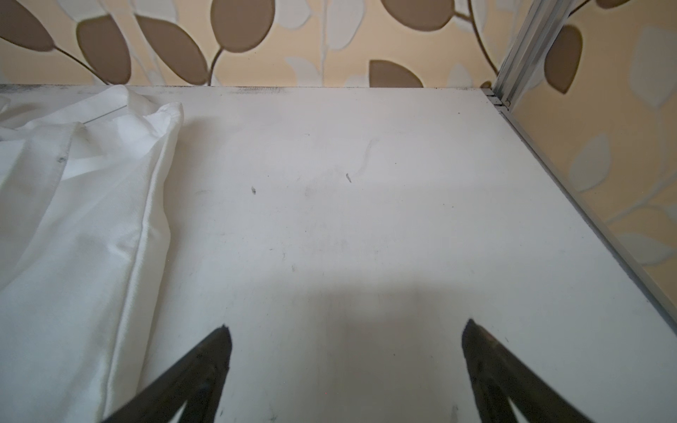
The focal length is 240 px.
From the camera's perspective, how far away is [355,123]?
1.057 ft

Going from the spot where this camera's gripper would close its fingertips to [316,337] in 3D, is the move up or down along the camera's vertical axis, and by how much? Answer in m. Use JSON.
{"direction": "down", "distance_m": 0.031}

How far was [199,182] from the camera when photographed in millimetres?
243

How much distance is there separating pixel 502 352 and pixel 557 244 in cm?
19.5

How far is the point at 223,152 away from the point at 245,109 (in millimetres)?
101

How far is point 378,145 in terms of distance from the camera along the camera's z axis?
292 mm

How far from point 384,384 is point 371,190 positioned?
152 millimetres

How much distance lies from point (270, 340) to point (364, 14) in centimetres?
41.9

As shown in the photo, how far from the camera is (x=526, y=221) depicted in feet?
0.750

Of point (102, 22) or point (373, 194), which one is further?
point (102, 22)

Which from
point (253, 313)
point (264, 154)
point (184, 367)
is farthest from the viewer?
point (264, 154)

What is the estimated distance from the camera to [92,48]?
0.341m

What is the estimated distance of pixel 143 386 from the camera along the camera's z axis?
14.0cm

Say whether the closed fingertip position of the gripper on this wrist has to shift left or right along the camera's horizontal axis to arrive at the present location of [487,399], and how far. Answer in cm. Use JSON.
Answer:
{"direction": "right", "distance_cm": 5.1}

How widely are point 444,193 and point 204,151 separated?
27.0cm

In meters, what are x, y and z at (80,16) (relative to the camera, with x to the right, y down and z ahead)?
(-0.351, -0.237, 0.316)

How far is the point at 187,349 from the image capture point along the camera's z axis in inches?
6.03

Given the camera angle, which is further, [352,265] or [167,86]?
[167,86]

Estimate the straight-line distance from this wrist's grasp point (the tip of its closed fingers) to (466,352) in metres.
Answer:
0.052

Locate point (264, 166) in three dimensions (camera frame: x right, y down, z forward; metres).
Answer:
(-0.086, -0.043, 0.262)

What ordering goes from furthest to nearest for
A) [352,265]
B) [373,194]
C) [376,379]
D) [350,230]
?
[373,194] → [350,230] → [352,265] → [376,379]

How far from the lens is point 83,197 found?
0.219m

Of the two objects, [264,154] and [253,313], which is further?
[264,154]

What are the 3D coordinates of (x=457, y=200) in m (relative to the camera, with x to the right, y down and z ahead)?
(0.115, -0.007, 0.239)

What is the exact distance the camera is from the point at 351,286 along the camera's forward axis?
0.181 meters

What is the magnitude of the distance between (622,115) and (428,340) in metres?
0.276

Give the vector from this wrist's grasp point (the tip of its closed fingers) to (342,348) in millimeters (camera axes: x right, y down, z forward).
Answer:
(-1, 36, 61)
